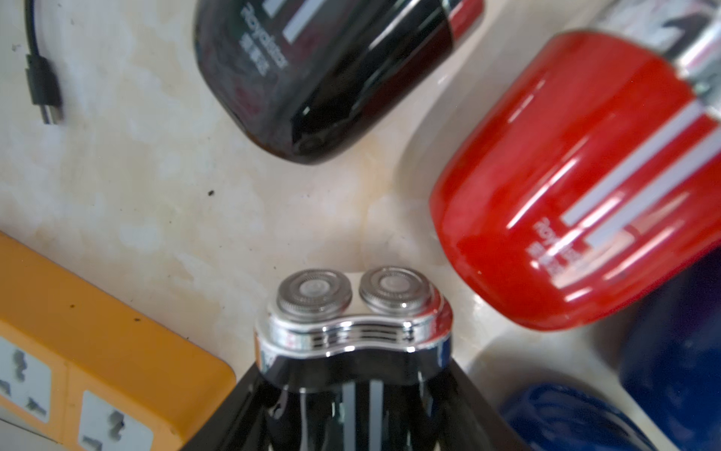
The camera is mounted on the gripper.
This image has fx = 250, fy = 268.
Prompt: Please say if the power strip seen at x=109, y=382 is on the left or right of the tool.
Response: Relative to the gripper, the power strip seen at x=109, y=382 is on the left.

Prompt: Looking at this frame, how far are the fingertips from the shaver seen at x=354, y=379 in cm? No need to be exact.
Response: The gap from the gripper tips to the shaver seen at x=354, y=379 is around 3 cm.

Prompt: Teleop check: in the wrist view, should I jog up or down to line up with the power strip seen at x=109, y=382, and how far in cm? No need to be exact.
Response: In the end effector frame, the vertical misalignment between the approach axis and the power strip seen at x=109, y=382 is 1 cm down.

